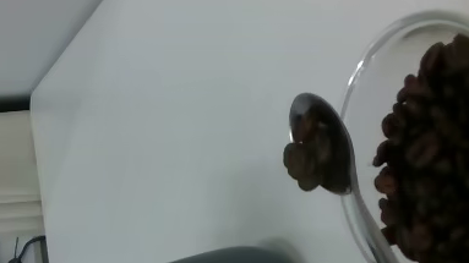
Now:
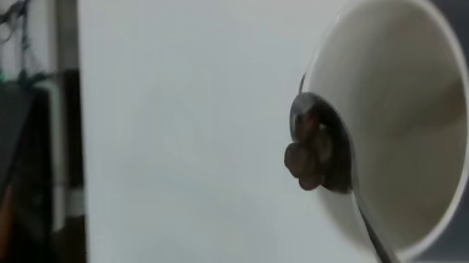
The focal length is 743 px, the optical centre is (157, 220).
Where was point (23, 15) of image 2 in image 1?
out of view
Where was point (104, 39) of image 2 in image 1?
out of view
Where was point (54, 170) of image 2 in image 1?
out of view
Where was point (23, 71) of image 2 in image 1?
out of view
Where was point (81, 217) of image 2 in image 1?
out of view
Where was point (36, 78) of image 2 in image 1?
out of view
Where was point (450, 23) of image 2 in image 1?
out of view
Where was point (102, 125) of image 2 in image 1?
out of view
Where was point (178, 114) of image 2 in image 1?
out of view
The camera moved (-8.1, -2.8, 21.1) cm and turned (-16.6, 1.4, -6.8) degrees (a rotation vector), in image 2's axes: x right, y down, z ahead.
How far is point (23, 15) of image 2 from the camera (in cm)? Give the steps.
Match in image 1: out of view, so can't triangulate
Depth by eye ~ 141.5 cm
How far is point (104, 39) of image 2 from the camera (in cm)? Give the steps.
Match in image 1: out of view, so can't triangulate
Depth by eye ~ 72.6 cm
